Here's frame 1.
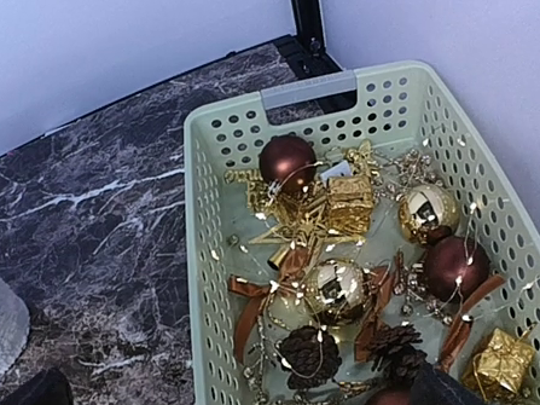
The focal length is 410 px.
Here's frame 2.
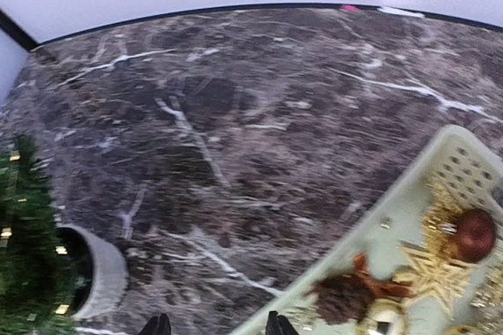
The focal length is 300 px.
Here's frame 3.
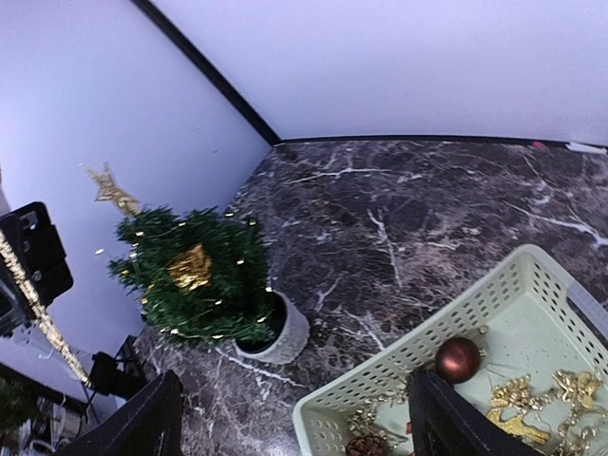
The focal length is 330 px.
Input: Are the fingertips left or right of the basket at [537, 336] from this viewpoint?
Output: Left
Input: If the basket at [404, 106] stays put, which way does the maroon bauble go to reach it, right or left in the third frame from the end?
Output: Right
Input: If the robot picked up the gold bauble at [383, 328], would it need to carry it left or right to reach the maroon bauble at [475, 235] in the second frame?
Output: Right
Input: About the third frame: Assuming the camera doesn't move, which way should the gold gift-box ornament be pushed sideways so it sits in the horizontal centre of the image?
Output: Right
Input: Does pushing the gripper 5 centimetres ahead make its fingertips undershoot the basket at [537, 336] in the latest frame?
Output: Yes
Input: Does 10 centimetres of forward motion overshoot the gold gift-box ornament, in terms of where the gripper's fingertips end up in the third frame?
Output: No
